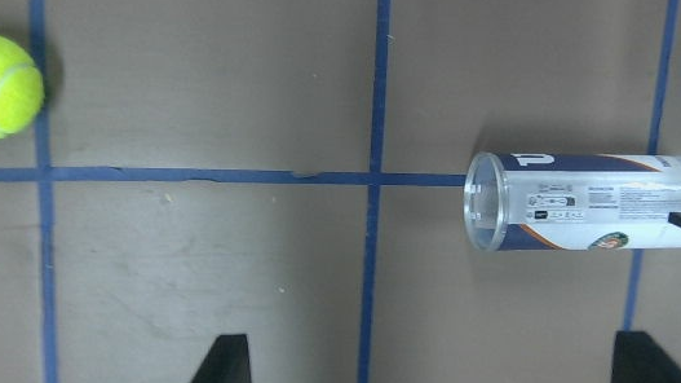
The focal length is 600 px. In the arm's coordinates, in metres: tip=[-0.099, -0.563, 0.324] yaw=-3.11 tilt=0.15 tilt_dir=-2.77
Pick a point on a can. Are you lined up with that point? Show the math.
Can: pixel (596, 205)
Going straight down, the gripper lands at: (351, 185)
Offset right in the image ≈ 0.173 m
Offset up in the image ≈ -0.011 m
Image right, in the arm's axes = (cos(yaw), sin(yaw)) = (cos(-3.11), sin(-3.11)) = (-1.000, -0.032)
Image up, in the arm's axes = (-sin(yaw), cos(yaw)) = (0.032, -1.000)
Move = offset right × image right + offset up × image up = 0.173 × (-1.000, -0.032) + (-0.011) × (0.032, -1.000) = (-0.173, 0.005) m
New position = tip + move = (-0.099, -0.563) + (-0.173, 0.005) = (-0.272, -0.558) m
Distance to move = √((-0.173)² + 0.005²) = 0.173 m
Lined up (within 0.02 m)? 0.173 ≥ 0.02, so no
